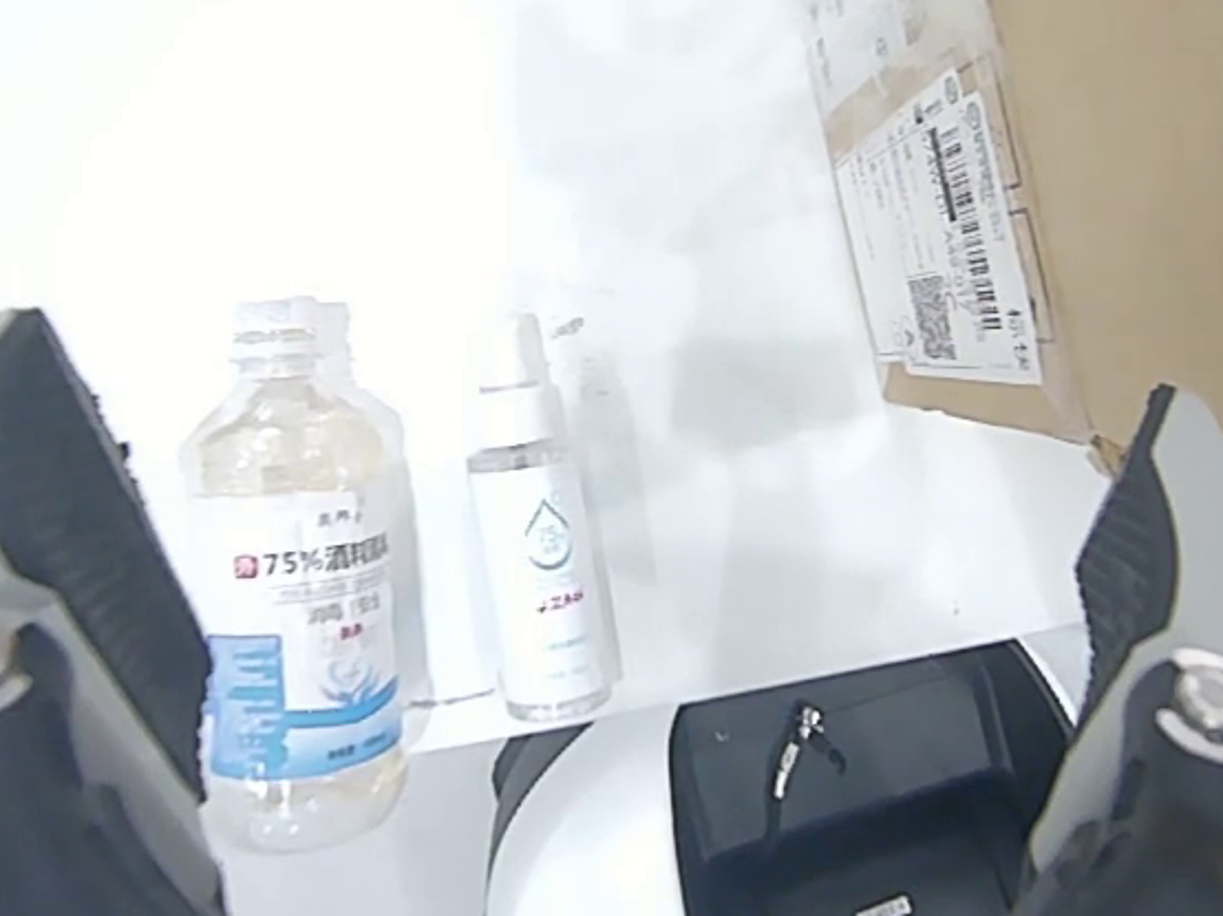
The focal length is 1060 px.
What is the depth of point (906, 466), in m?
0.41
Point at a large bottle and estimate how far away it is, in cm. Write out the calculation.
Pixel: (288, 469)
Opposite edges: (280, 301), (296, 848)
Apparent span = sqrt((296 - 280)^2 + (848 - 301)^2) = 547 px
True span: about 18.0 cm
Distance from the camera = focal length * true span / apparent span = 1060 * 18.0 / 547 = 34.9 cm
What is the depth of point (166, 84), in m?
0.39
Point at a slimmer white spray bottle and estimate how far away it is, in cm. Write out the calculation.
Pixel: (541, 574)
Opposite edges: (501, 316), (566, 723)
Apparent span = sqrt((566 - 501)^2 + (723 - 316)^2) = 412 px
True span: about 14.6 cm
Distance from the camera = focal length * true span / apparent span = 1060 * 14.6 / 412 = 37.6 cm
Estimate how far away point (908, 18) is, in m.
0.28
